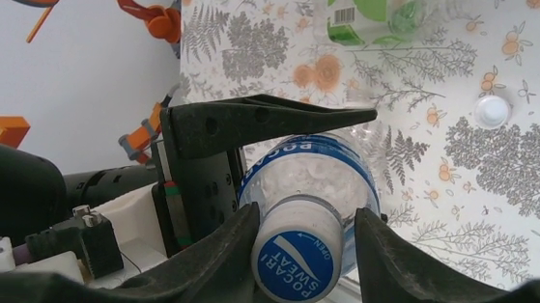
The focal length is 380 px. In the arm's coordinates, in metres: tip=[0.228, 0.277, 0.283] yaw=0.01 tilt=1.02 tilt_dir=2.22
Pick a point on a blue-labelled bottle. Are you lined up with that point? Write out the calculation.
Blue-labelled bottle: pixel (310, 184)
Going straight down, the gripper lands at: (516, 161)
Gap right in the picture ≈ -0.002 m
Gap up in the picture ≈ 0.011 m, ignoring height (the point only appears below the landing spot because of the viewpoint)
Picture right, in the arm's axes = (cos(yaw), sin(yaw)) = (cos(0.01), sin(0.01)) = (1.000, 0.010)
Picture up, in the arm's axes = (-sin(yaw), cos(yaw)) = (-0.010, 1.000)
Move = gap right × picture right + gap up × picture up = -0.002 × (1.000, 0.010) + 0.011 × (-0.010, 1.000) = (-0.002, 0.011) m
New position = tip + move = (0.228, 0.277) + (-0.002, 0.011) = (0.226, 0.288) m
Distance to move = √((-0.002)² + 0.011²) = 0.011 m
Lined up (within 0.02 m)? 0.011 < 0.02, so yes
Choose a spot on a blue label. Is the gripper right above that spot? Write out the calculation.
Blue label: pixel (295, 260)
Going straight down, the gripper lands at: (516, 161)
Gap right in the picture ≈ 0.018 m, ignoring height (the point only appears left of the landing spot because of the viewpoint)
Gap up in the picture ≈ -0.008 m
Picture right, in the arm's axes = (cos(yaw), sin(yaw)) = (cos(0.01), sin(0.01)) = (1.000, 0.010)
Picture up, in the arm's axes = (-sin(yaw), cos(yaw)) = (-0.010, 1.000)
Move = gap right × picture right + gap up × picture up = 0.018 × (1.000, 0.010) + (-0.008) × (-0.010, 1.000) = (0.018, -0.008) m
New position = tip + move = (0.228, 0.277) + (0.018, -0.008) = (0.246, 0.269) m
Distance to move = √(0.018² + (-0.008)²) = 0.01970 m
Lined up (within 0.02 m)? 0.01970 < 0.02, so yes
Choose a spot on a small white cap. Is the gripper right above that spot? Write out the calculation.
Small white cap: pixel (299, 240)
Going straight down, the gripper lands at: (516, 161)
Gap right in the picture ≈ 0.020 m, ignoring height (the point only appears left of the landing spot because of the viewpoint)
Gap up in the picture ≈ -0.001 m
Picture right, in the arm's axes = (cos(yaw), sin(yaw)) = (cos(0.01), sin(0.01)) = (1.000, 0.010)
Picture up, in the arm's axes = (-sin(yaw), cos(yaw)) = (-0.010, 1.000)
Move = gap right × picture right + gap up × picture up = 0.020 × (1.000, 0.010) + (-0.001) × (-0.010, 1.000) = (0.020, -0.001) m
New position = tip + move = (0.228, 0.277) + (0.020, -0.001) = (0.248, 0.276) m
Distance to move = √(0.020² + (-0.001)²) = 0.02002 m
Lined up (within 0.02 m)? 0.02002 ≥ 0.02, so no
